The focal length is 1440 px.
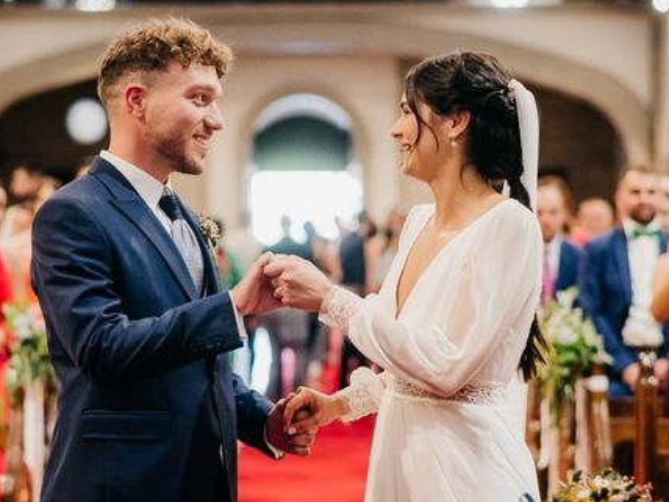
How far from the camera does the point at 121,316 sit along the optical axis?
252 cm

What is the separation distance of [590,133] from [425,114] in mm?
17276

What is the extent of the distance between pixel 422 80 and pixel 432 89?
28 mm

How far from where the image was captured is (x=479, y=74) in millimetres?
2782

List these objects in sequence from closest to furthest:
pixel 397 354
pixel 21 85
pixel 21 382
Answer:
1. pixel 397 354
2. pixel 21 382
3. pixel 21 85

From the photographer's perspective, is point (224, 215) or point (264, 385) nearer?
point (264, 385)

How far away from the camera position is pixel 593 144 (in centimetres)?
1969

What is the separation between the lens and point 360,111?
18628 millimetres

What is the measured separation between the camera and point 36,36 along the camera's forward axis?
16737 millimetres

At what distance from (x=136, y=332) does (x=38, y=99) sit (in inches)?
683

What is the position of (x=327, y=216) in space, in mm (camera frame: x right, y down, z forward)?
(-103, -500, 20866)

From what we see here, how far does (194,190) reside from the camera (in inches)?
715

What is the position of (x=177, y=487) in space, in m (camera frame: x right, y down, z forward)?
(-0.29, 0.43, 2.61)

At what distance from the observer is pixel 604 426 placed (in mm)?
5352

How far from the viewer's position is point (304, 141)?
21.4 metres

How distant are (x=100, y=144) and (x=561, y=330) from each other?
1376cm

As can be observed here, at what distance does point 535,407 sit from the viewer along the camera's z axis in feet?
20.6

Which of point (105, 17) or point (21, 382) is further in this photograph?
point (105, 17)

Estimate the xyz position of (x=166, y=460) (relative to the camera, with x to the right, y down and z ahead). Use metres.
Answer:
(-0.30, 0.38, 2.60)

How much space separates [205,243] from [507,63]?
47.2 feet

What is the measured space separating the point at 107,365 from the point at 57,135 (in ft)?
56.6

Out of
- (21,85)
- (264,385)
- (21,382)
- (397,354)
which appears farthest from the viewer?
(21,85)

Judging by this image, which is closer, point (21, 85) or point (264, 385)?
point (264, 385)
